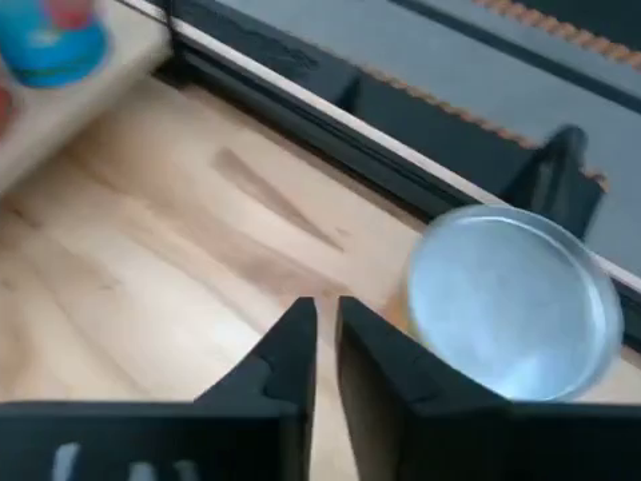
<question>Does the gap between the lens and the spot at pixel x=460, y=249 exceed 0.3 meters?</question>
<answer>No</answer>
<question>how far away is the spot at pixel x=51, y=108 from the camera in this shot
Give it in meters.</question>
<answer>0.232 meters</answer>
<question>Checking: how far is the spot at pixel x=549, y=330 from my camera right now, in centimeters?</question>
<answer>13.8 centimeters</answer>
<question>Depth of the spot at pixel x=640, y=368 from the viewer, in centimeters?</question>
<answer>23.0 centimeters</answer>
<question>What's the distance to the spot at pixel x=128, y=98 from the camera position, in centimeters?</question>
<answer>29.6 centimeters</answer>
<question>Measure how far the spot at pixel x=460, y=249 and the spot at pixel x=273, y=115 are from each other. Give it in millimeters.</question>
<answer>177 millimeters</answer>
